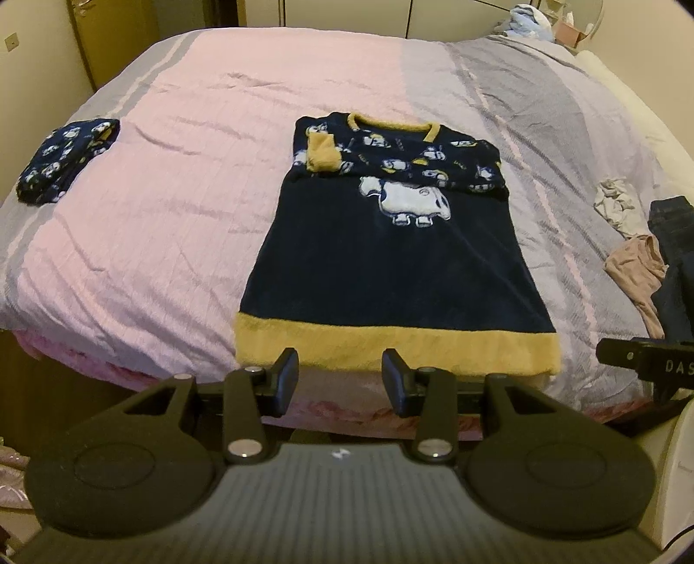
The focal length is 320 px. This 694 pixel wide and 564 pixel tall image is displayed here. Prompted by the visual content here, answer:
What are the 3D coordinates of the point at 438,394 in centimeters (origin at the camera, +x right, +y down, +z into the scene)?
(2.7, 3.1, 8.2)

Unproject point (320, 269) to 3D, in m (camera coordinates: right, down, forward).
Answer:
(-0.028, -0.015, 0.453)

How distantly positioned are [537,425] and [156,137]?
875 mm

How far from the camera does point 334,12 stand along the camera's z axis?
1.62 meters

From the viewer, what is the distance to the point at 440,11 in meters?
1.52

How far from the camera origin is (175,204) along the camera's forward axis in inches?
20.86

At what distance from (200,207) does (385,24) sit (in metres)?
2.05

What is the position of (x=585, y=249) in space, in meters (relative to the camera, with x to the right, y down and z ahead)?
(0.520, -0.067, 0.542)

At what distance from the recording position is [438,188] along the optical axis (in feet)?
1.88

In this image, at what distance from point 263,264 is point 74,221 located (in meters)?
0.45

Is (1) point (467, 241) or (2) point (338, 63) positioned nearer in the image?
(1) point (467, 241)

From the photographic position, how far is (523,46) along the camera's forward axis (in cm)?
85.8

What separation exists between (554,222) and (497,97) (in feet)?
1.68

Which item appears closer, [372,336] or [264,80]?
[372,336]

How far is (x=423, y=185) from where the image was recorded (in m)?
0.57

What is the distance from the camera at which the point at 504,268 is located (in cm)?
47.1

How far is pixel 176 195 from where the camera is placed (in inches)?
21.38

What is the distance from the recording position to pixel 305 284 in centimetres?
43.6

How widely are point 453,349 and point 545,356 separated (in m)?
0.15

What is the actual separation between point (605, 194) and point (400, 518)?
3.196 feet

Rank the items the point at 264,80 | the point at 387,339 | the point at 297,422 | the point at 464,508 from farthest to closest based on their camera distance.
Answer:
the point at 264,80 → the point at 297,422 → the point at 387,339 → the point at 464,508

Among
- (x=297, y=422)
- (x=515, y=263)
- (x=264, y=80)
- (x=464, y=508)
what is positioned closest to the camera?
(x=464, y=508)
